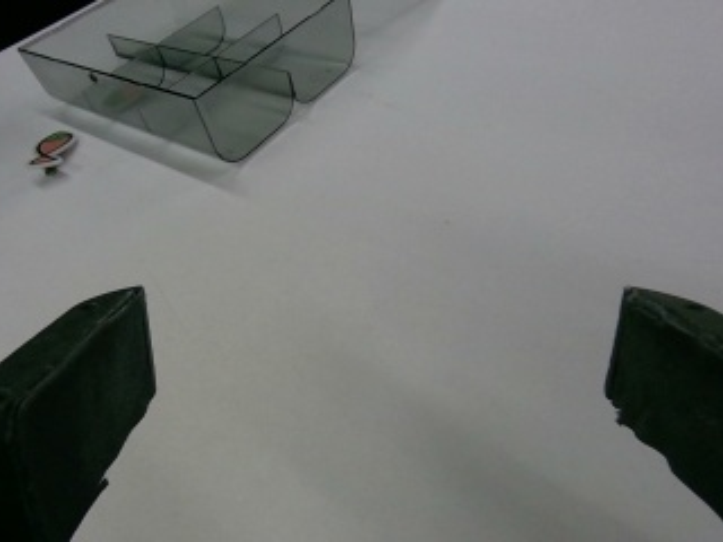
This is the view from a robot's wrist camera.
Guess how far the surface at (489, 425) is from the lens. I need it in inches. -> 6.0 inches
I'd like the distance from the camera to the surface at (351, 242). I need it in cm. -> 20.9 centimeters
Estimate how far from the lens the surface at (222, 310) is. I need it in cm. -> 19.5 centimeters
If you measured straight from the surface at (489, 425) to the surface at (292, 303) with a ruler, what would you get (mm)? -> 84 millimeters
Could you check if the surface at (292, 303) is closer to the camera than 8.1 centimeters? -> no
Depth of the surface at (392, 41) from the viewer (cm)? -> 32.3 centimeters
